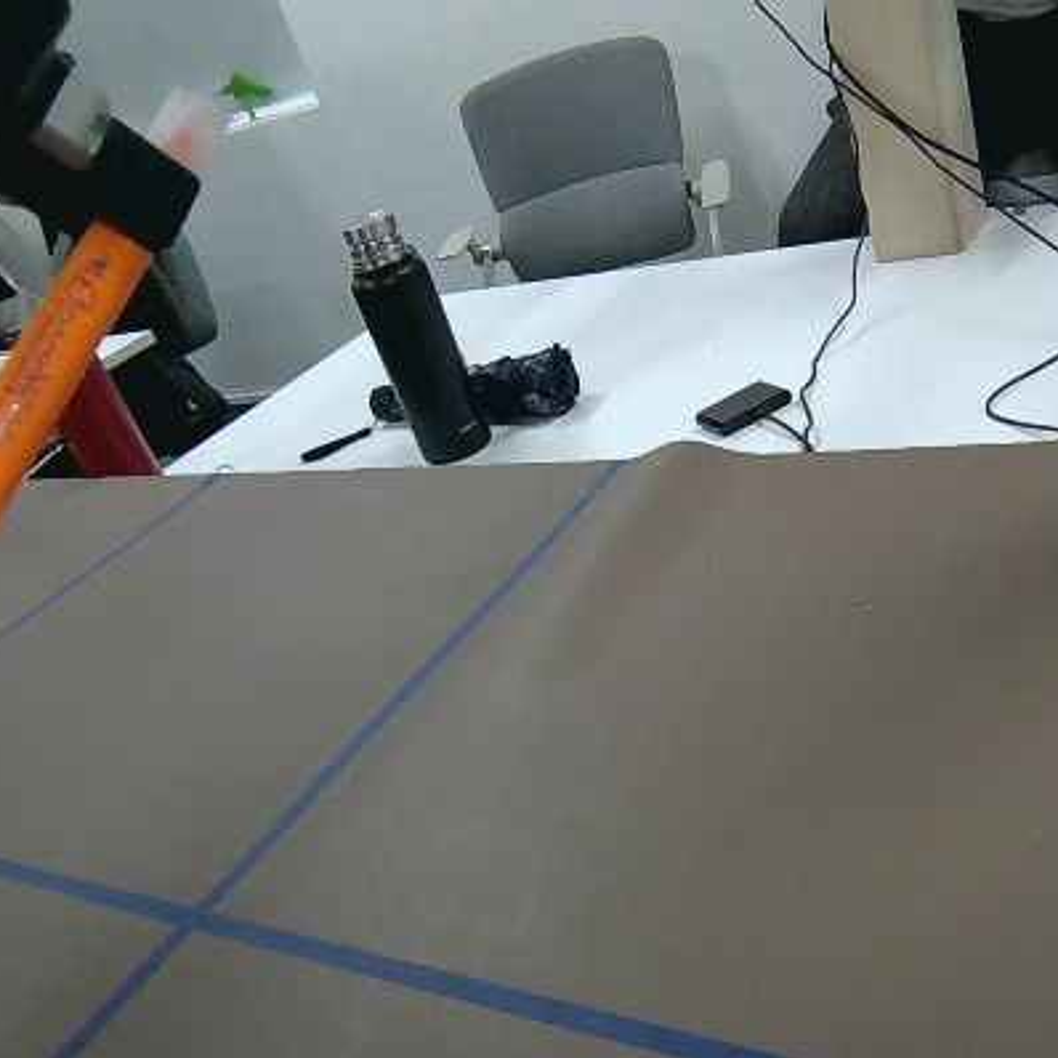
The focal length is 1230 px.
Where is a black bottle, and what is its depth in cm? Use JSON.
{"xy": [397, 293], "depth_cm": 108.8}
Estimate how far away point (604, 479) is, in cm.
78.5
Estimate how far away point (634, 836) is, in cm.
49.8
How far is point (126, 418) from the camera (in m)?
1.193
